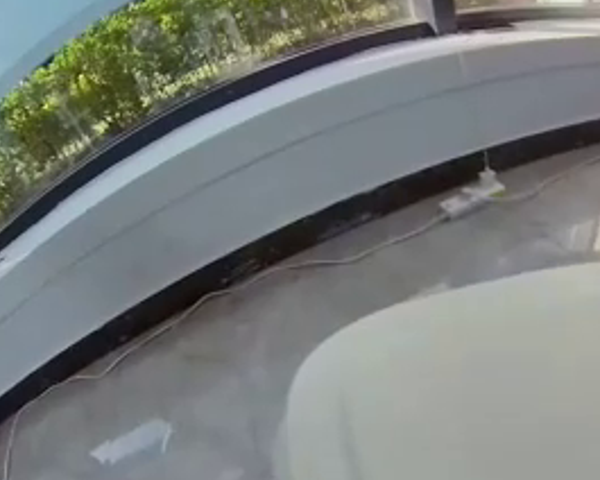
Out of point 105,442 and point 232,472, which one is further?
point 105,442

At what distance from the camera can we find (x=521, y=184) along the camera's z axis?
0.879m

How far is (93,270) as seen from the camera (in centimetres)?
85.6

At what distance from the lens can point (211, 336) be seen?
0.842 metres

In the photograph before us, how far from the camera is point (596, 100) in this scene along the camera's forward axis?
0.865 meters

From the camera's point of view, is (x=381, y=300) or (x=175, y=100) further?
(x=175, y=100)

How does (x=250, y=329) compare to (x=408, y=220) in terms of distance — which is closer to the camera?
(x=250, y=329)

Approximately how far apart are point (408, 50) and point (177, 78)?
25.33 inches

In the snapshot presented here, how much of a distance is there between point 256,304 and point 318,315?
0.186 metres

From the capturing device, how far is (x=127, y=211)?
812 mm

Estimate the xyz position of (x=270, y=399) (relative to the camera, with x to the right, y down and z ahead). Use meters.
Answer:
(-0.067, 0.309, 0.629)

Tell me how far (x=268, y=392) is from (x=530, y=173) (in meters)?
0.951

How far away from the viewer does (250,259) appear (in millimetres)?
949

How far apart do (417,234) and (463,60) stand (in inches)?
17.50

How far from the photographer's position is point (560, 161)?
0.915 m

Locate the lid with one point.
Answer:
(562, 415)

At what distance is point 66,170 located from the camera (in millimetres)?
1006

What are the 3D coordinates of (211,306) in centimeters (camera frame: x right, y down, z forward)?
(-24.5, 17.3, 93.2)
